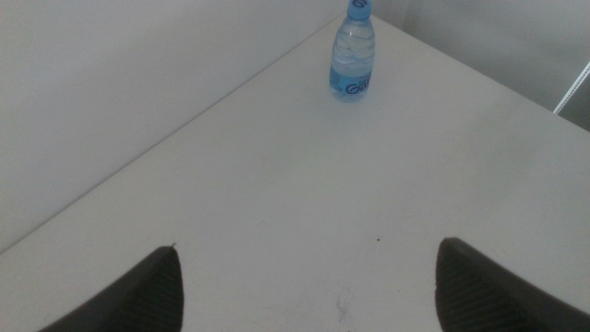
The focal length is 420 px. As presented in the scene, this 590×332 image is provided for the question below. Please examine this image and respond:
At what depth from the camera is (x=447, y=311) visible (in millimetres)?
111

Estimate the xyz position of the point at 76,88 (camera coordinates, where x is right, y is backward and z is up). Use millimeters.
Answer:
(-258, -487, 92)

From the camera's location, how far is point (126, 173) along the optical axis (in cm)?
61.8

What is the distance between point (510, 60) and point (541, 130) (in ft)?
0.81

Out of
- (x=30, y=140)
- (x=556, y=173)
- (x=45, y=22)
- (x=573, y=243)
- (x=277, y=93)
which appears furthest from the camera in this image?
(x=277, y=93)

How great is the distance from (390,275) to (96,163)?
0.42 m

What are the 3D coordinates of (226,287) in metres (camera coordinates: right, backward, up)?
(-0.091, -0.519, -0.148)

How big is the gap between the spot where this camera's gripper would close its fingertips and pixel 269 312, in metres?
0.41

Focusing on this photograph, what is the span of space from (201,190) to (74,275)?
19.1 centimetres

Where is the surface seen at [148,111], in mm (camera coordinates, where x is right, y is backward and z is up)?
(-213, -593, 81)

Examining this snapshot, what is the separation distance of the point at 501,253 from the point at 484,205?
70mm

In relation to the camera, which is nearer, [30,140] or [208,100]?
[30,140]

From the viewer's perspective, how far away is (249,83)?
0.72 meters

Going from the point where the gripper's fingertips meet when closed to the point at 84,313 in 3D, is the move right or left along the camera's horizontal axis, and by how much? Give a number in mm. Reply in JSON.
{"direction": "left", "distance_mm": 45}

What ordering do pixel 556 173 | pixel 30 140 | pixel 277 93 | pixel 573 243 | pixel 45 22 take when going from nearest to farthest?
pixel 45 22, pixel 30 140, pixel 573 243, pixel 556 173, pixel 277 93

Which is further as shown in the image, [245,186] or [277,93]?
[277,93]

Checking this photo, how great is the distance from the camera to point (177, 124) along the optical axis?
652 millimetres

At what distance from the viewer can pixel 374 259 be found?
534 mm

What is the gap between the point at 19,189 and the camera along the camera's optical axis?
51.1cm

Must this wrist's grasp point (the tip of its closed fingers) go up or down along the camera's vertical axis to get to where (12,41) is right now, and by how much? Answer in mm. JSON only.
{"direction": "up", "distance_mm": 151}

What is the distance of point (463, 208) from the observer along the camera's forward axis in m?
0.57

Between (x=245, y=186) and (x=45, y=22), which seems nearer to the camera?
(x=45, y=22)

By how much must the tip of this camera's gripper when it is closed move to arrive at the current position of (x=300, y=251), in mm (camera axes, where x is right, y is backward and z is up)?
(-3, -425, -80)

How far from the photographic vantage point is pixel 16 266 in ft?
1.77

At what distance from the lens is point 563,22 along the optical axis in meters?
0.71

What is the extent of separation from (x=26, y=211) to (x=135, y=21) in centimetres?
28.1

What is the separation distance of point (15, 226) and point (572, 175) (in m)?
0.76
